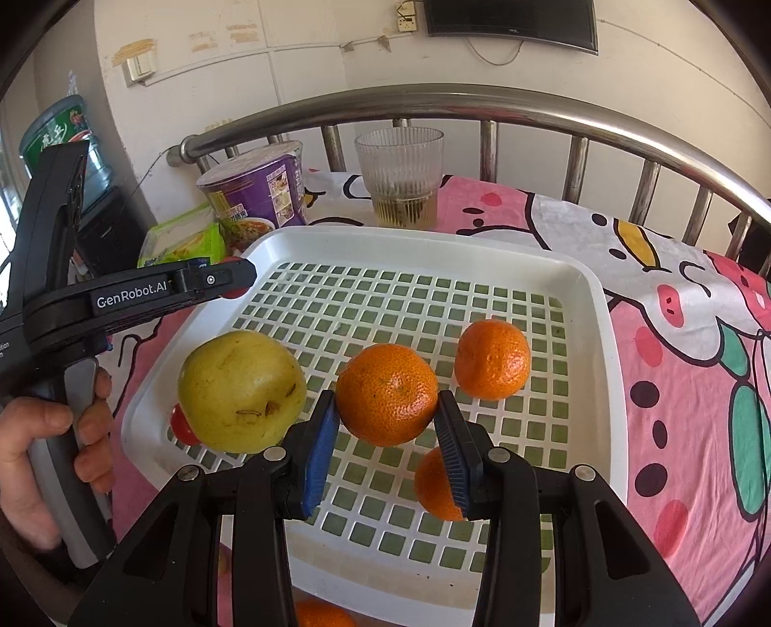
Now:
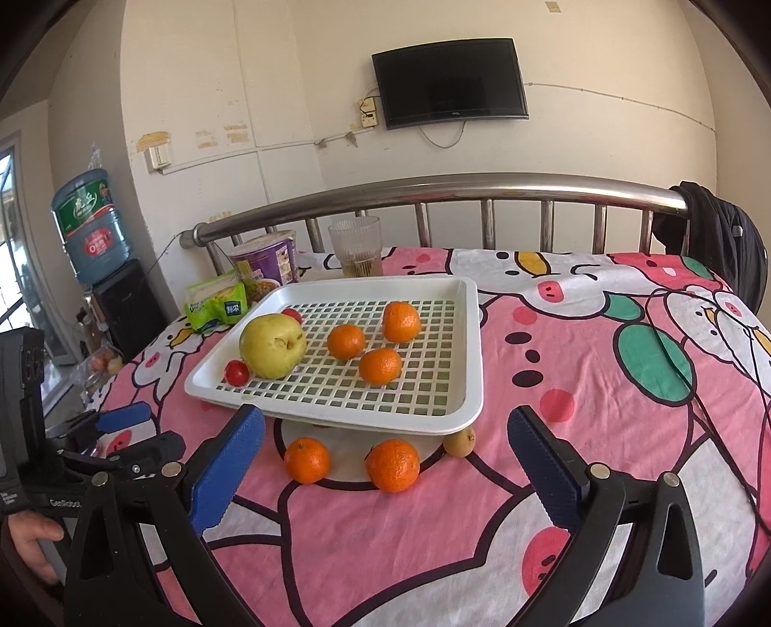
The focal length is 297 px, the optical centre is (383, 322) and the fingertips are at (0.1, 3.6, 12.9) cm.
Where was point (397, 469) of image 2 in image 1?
out of view
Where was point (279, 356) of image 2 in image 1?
[249, 434]
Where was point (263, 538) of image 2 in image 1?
out of view
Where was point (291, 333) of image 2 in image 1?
[271, 388]
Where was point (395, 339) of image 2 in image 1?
[479, 394]
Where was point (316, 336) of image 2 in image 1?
[328, 342]
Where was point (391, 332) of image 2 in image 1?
[478, 383]
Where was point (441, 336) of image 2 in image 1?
[551, 386]
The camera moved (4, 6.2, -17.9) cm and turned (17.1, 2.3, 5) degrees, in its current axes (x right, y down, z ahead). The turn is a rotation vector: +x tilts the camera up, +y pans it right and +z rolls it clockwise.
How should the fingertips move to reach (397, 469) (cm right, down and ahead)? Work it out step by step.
In image 1: out of view, so can't triangulate
Depth ≈ 18.2 cm
Right of the camera ≈ 0.9 cm
Down from the camera ≈ 9.8 cm
Offset = (right, down, depth) - fingertips = (0.9, 9.8, 18.2) - (0.1, 3.6, 12.9) = (0.8, 6.2, 5.3) cm
Would closing now pinch that exact spot? no
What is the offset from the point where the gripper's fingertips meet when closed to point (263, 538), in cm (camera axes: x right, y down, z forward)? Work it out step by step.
In image 1: out of view, so can't triangulate
Depth ≈ 16.5 cm
Right of the camera ≈ -8.9 cm
Down from the camera ≈ 16.2 cm
Offset = (right, down, depth) - fingertips = (-8.9, 16.2, 16.5) - (0.1, 3.6, 12.9) = (-9.0, 12.6, 3.6) cm
Would closing now pinch that exact spot? no
